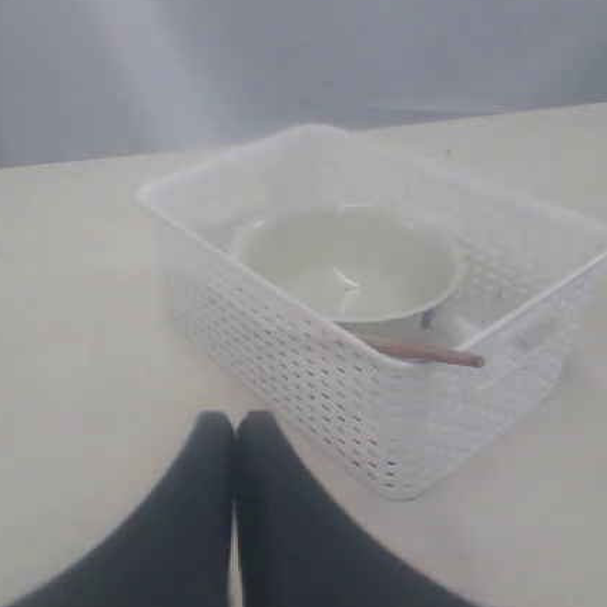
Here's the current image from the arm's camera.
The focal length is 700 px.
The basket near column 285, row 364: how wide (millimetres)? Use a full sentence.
The width of the basket near column 285, row 364 is 245 millimetres.
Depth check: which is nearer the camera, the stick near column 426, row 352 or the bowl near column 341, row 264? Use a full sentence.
Measured from the camera, the closer of the stick near column 426, row 352 and the bowl near column 341, row 264 is the stick.
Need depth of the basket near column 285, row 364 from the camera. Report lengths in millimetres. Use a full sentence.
The basket near column 285, row 364 sits 335 millimetres from the camera.
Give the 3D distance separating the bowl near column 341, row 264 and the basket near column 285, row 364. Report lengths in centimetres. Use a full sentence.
A straight line from the bowl near column 341, row 264 to the basket near column 285, row 364 would be 15.4 centimetres long.
